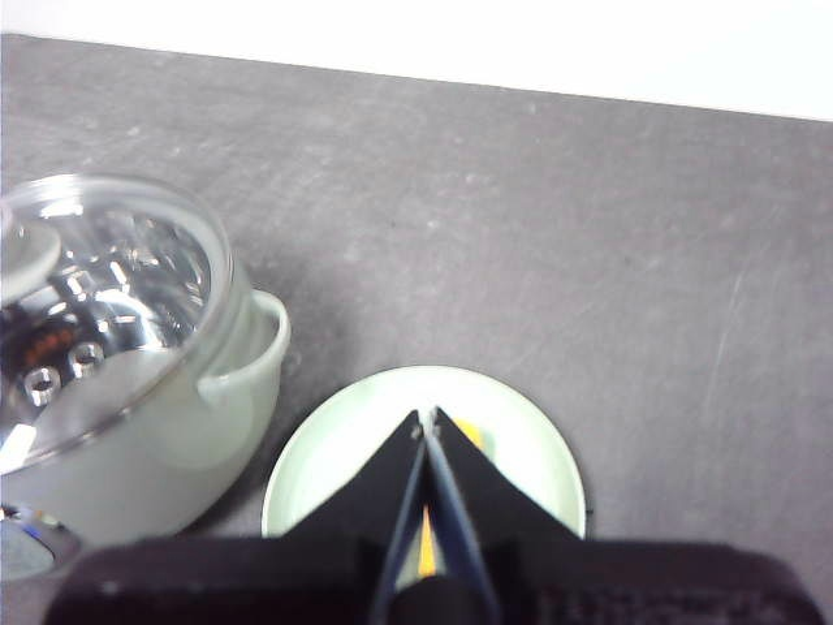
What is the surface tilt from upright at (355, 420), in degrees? 55 degrees
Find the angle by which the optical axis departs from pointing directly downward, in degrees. 41 degrees
